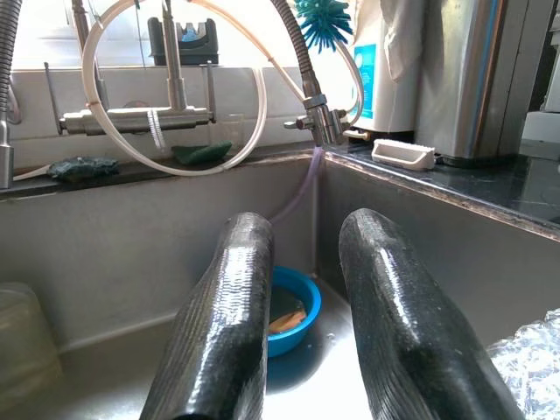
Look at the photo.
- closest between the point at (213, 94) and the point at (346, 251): point at (346, 251)
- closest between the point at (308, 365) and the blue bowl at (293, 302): point at (308, 365)
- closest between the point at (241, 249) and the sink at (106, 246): point at (241, 249)
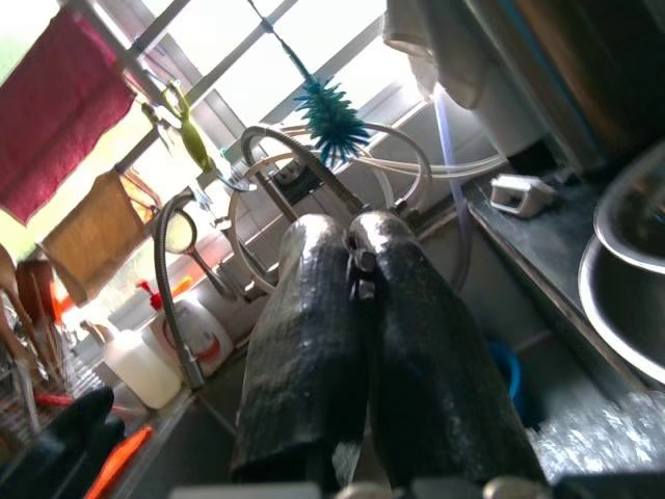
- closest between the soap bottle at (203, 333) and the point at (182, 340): point at (182, 340)
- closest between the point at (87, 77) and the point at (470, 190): point at (470, 190)
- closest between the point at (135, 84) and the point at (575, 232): point at (575, 232)
